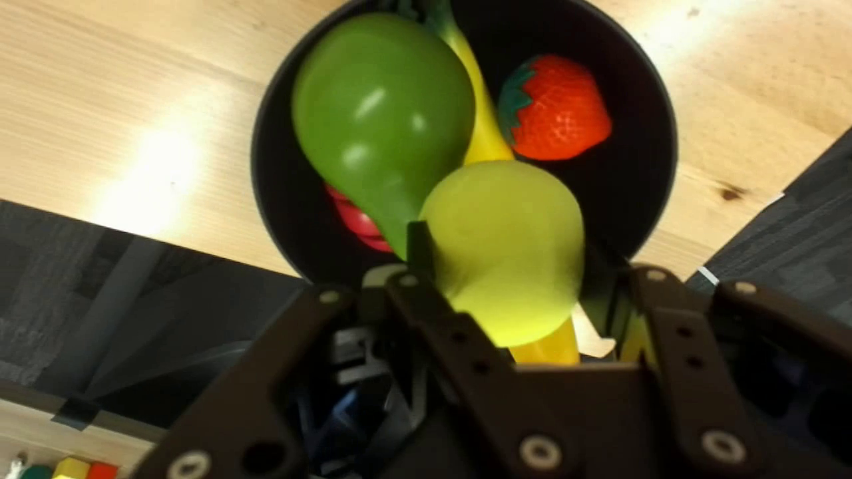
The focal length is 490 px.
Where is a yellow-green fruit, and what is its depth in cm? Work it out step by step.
Pixel: (504, 240)
Edge pixels: (489, 161), (531, 343)
Span in pixels = sqrt((531 - 489)**2 + (343 - 161)**2) = 187 px
Actual span ~ 6.1 cm
Distance = focal length * actual span / span in pixels = 490 * 6.1 / 187 = 16.0 cm
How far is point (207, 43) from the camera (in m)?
0.249
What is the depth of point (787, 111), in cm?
27.0
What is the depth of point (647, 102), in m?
0.215
